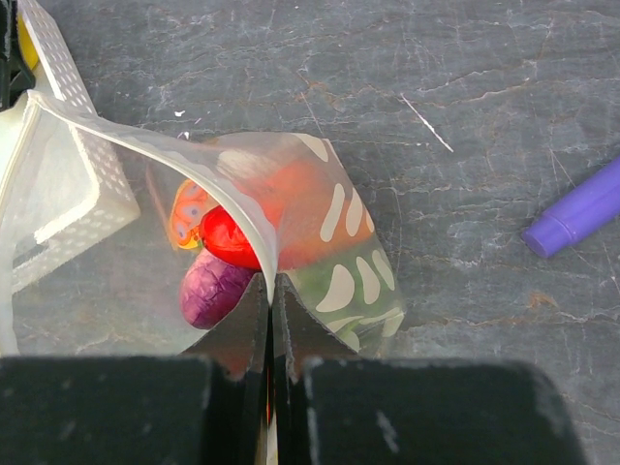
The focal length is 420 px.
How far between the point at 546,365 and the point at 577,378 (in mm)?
21

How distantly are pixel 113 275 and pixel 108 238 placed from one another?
0.04 metres

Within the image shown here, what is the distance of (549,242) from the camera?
0.31 metres

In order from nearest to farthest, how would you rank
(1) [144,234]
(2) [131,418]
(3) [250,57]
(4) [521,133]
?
(2) [131,418] → (4) [521,133] → (1) [144,234] → (3) [250,57]

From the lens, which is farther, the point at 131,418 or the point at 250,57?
the point at 250,57

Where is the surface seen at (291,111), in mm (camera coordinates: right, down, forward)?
(-18, -111, 386)

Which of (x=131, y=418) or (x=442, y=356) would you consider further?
(x=442, y=356)

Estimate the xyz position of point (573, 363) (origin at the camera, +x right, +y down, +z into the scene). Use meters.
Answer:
(0.190, 0.095, 0.316)

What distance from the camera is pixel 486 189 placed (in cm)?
34.9

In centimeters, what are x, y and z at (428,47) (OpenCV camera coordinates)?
(10.5, -16.4, 38.1)

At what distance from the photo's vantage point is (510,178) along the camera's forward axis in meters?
0.35

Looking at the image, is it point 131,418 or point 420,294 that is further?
point 420,294

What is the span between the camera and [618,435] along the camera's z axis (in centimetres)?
30.4

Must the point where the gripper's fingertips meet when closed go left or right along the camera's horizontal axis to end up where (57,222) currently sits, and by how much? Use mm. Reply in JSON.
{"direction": "left", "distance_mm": 180}

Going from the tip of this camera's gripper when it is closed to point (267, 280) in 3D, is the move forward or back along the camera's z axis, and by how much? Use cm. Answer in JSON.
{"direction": "back", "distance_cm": 2.2}

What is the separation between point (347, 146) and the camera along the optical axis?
1.219 ft

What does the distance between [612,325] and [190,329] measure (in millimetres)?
324

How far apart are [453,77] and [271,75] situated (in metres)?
0.16

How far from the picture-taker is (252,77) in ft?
1.31

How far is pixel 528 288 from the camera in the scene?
0.33 meters

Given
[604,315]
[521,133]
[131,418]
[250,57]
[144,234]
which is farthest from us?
[250,57]

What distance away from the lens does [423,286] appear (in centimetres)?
34.0

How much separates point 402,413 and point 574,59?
421 millimetres

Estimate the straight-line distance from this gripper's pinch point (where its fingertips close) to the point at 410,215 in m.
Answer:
0.23

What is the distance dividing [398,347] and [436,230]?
0.323 feet

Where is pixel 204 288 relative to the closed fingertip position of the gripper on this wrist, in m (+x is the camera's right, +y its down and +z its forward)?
(-0.060, 0.022, 0.141)

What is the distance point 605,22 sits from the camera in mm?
364
